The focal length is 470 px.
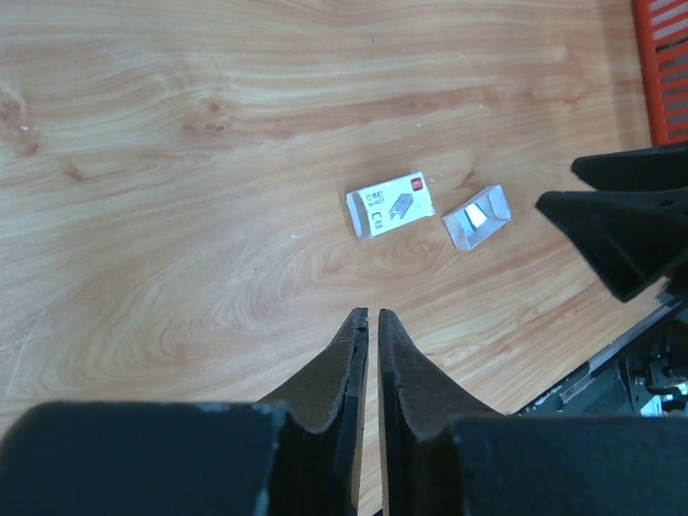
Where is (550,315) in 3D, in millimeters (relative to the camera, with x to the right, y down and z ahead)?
(190, 53, 412)

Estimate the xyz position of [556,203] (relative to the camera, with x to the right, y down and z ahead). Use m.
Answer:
(0.128, -0.033, 0.272)

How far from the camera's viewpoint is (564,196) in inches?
10.50

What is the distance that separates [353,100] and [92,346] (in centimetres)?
20.8

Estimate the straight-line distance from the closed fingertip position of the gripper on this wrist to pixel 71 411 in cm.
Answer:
11.8

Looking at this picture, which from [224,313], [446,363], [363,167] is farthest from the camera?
[446,363]

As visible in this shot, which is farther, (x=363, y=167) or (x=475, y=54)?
(x=475, y=54)

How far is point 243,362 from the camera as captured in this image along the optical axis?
0.886ft

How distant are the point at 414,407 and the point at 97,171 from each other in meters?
0.22

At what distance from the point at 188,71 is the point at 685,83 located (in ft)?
1.58

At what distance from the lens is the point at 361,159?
310 millimetres

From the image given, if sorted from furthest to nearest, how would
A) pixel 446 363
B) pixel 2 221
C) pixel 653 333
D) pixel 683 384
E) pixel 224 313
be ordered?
pixel 683 384
pixel 653 333
pixel 446 363
pixel 224 313
pixel 2 221

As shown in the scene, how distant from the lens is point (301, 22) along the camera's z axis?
11.31 inches

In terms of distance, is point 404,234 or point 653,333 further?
point 653,333

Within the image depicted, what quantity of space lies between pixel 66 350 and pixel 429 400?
0.21 meters

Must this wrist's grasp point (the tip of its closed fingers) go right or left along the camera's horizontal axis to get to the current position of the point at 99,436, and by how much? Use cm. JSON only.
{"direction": "left", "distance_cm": 2.6}

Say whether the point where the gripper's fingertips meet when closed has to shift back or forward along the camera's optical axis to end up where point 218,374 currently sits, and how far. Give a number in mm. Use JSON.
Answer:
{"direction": "forward", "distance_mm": 114}

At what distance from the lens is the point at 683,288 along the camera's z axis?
23.5 centimetres

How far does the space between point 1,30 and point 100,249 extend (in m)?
0.10

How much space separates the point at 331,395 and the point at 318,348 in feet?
0.71

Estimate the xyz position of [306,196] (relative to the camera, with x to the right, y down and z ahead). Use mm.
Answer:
(-22, -38, 290)

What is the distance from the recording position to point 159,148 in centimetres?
24.8

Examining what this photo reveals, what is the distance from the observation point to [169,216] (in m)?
0.25

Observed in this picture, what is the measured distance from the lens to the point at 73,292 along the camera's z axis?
0.751ft

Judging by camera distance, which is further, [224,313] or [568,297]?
[568,297]

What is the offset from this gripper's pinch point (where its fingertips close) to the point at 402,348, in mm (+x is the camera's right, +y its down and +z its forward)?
(5, 2, -43)

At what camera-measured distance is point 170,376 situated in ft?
0.82
